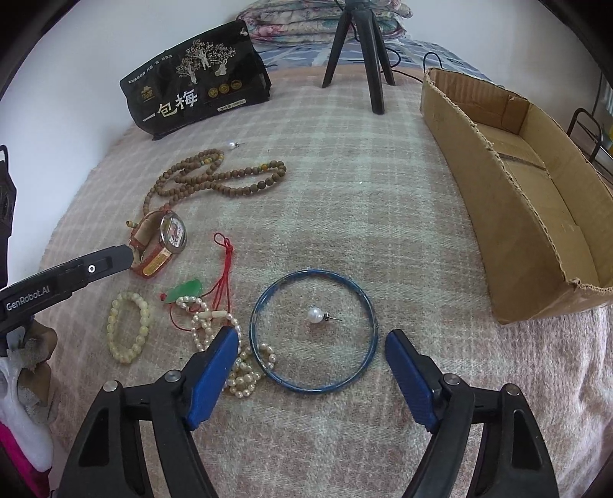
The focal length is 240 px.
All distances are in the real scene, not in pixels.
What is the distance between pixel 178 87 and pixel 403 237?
0.383 metres

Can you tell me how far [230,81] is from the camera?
25.3 centimetres

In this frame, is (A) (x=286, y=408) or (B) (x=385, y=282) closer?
(A) (x=286, y=408)

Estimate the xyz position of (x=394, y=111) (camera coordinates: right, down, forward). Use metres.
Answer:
(0.106, -0.190, 0.230)

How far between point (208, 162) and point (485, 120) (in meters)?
0.341

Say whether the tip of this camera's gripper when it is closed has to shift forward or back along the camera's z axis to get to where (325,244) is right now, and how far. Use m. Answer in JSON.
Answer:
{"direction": "forward", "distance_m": 0.019}

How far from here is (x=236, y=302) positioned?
13.8cm

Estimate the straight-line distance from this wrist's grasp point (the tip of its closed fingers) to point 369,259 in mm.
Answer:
55

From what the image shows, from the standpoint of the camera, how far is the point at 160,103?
0.257m

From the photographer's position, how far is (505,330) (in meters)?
0.102

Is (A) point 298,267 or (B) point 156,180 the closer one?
(A) point 298,267

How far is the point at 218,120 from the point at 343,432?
14.94 inches

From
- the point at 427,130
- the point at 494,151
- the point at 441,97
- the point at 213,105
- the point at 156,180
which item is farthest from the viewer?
the point at 213,105

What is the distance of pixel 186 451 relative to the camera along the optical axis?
1.57 inches

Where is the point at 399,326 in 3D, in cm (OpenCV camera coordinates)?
(4.9, 3.3, 11.7)

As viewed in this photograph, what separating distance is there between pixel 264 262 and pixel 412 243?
9.5 cm

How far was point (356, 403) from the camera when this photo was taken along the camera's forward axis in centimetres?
10.2

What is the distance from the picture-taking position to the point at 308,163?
7.52 inches

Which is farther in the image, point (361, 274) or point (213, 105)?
point (213, 105)

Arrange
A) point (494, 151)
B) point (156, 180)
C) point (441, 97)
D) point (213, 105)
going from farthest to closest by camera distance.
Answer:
point (213, 105), point (156, 180), point (441, 97), point (494, 151)

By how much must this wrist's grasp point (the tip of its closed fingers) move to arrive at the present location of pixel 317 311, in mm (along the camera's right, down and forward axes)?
(4, -12, -5)

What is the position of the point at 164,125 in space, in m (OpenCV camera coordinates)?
(-0.243, -0.238, 0.292)

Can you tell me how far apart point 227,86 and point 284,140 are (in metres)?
0.172

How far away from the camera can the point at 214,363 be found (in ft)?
0.275

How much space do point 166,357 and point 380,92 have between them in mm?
347

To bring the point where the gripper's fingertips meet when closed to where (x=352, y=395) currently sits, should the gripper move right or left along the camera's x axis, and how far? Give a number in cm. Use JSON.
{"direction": "right", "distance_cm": 2.1}

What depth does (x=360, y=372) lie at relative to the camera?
0.108m
